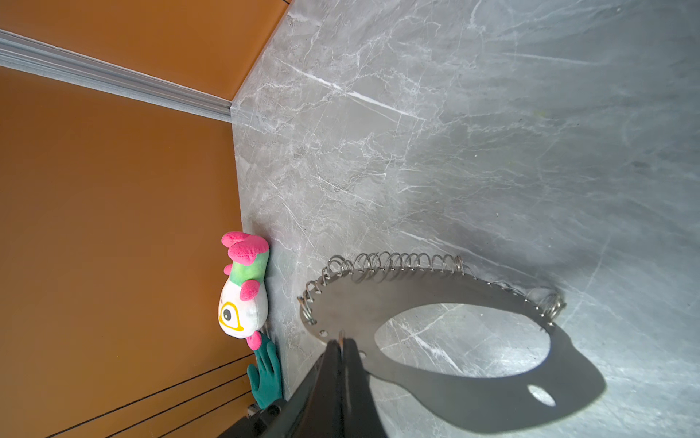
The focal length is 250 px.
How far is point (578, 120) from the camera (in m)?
0.174
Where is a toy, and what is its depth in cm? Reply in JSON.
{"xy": [244, 294], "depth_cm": 44.1}
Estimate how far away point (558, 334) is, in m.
0.181
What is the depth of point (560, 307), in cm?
18.0
